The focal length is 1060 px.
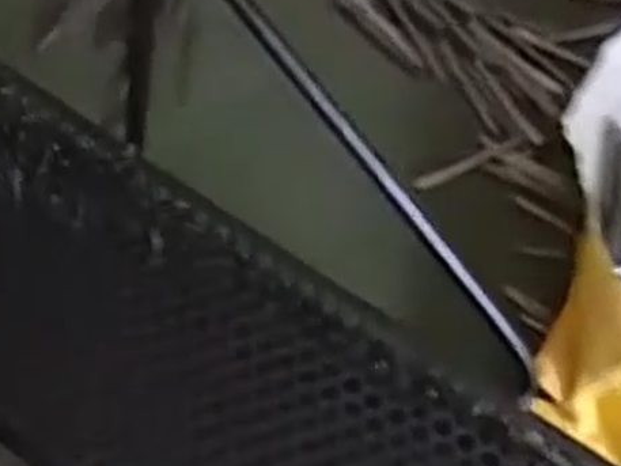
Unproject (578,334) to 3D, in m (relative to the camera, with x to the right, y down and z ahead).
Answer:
(0.120, 0.049, 0.518)

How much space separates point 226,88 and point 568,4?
22.4cm

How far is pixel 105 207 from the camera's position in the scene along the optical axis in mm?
485

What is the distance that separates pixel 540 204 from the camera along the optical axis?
0.61 meters

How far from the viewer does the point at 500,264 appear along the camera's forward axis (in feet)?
1.98

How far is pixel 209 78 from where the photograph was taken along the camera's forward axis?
625mm

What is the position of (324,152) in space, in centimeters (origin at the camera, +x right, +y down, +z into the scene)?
(0.5, -4.7, 65.7)

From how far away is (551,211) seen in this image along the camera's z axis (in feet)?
2.00

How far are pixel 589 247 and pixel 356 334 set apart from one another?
0.437ft

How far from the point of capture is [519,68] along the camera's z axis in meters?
0.66

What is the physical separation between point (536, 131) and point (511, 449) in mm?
230

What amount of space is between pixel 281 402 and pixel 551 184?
9.24 inches

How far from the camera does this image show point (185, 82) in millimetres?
624

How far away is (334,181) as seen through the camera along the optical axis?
0.67m

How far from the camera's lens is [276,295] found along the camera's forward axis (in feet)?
1.55

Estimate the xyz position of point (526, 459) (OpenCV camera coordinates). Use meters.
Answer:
(0.090, 0.098, 0.471)
